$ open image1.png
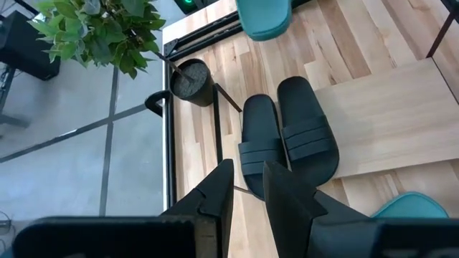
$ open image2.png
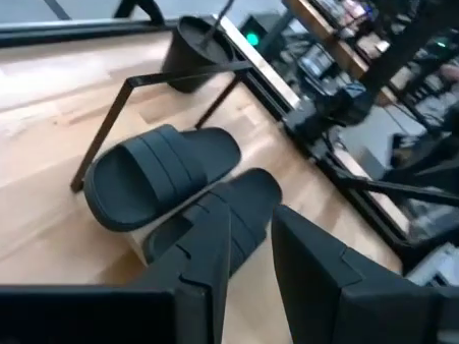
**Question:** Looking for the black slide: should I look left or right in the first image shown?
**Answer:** right

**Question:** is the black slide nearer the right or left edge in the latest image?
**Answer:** left

